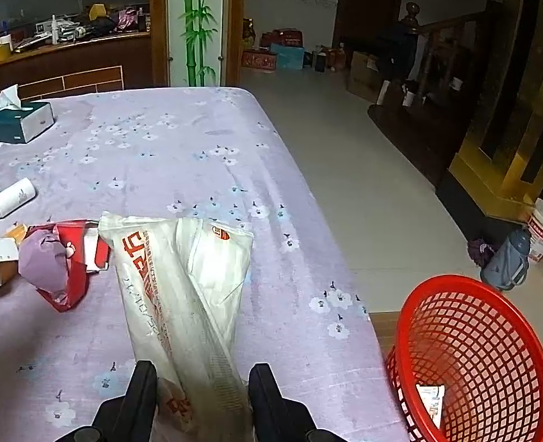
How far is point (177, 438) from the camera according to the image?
9.8 centimetres

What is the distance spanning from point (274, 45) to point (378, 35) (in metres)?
1.569

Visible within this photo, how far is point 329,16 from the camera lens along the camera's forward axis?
415.9 centimetres

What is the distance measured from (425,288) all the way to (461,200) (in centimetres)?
192.5

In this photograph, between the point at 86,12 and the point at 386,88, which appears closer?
the point at 86,12

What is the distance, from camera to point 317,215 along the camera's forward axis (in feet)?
1.338

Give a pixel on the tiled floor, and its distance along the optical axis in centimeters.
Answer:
[374, 165], 229.5 centimeters

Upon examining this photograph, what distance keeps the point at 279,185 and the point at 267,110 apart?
2.496 meters

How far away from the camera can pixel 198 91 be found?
0.729 meters

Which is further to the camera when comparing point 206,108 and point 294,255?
point 206,108

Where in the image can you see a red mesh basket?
(480, 378)

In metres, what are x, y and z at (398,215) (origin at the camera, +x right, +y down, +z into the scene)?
(0.726, -0.053, 1.870)

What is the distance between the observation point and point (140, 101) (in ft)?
2.181

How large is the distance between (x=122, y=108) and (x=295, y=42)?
4040 millimetres

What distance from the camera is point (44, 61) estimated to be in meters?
0.875

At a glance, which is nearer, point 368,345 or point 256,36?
point 368,345

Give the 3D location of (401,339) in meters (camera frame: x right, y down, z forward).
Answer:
(0.108, 0.089, 0.250)

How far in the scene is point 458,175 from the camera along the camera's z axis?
1.923 metres

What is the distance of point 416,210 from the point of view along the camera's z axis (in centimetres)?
194.9
